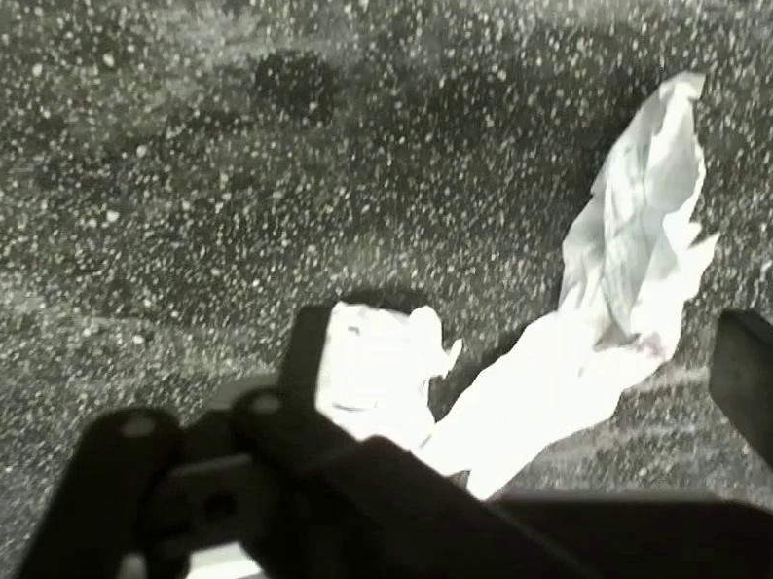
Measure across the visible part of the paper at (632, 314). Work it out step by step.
Actual span ≈ 6.1 cm
Edge pixels: (564, 270), (677, 343)
Span in pixels = √((677 - 564)² + (343 - 270)²) = 135 px
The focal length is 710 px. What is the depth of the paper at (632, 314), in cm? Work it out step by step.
Distance = focal length × actual span / span in pixels = 710 × 6.1 / 135 = 32.1 cm
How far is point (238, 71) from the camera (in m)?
0.28
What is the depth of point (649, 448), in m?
0.45
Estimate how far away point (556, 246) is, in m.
0.34
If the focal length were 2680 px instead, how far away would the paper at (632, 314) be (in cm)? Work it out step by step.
Distance = focal length × actual span / span in pixels = 2680 × 6.1 / 135 = 121.1 cm
